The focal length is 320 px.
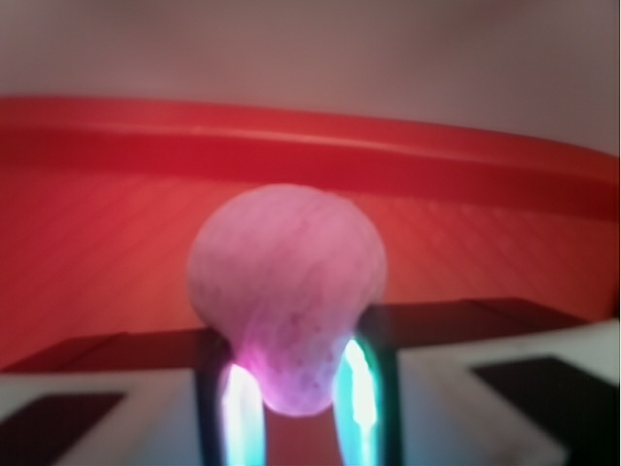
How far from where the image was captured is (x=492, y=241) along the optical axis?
0.354 feet

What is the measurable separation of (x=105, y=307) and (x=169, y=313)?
20mm

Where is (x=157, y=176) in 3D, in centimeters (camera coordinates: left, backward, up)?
(4.5, -10.4, 2.0)

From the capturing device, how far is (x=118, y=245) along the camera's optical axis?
9.8 cm

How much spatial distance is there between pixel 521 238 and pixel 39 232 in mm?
163

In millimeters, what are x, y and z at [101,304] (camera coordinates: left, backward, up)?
(58, -93, -20)

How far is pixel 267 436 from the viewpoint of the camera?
0.284 feet

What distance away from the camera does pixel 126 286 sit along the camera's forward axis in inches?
3.75

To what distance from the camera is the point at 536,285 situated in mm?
105

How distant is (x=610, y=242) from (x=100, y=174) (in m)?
0.19

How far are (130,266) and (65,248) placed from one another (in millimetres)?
22

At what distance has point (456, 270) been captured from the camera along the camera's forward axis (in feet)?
0.34

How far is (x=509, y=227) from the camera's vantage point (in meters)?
0.11

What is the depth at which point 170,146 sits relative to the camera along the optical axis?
0.10 metres

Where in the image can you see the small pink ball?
(286,282)
